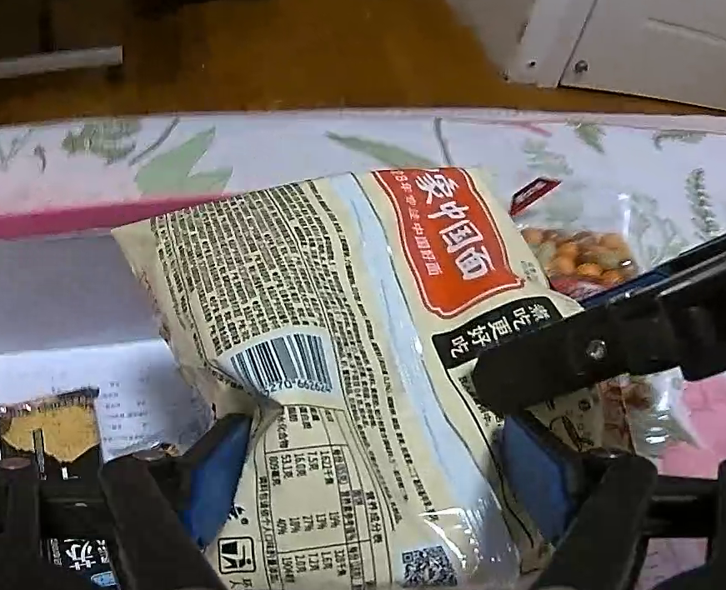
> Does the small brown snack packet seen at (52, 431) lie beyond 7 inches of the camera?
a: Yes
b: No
a
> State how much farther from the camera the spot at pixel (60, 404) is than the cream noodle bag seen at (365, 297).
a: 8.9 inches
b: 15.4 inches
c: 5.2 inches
c
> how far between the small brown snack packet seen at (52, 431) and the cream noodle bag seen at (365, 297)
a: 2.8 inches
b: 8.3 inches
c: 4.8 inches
b
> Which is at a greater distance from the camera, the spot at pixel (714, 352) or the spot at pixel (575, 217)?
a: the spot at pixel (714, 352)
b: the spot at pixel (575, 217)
b
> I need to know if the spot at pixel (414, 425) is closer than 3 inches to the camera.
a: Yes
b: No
b
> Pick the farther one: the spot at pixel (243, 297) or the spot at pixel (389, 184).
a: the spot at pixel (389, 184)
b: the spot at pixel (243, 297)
a
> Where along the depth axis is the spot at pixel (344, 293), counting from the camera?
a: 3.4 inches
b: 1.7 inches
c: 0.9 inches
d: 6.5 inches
d
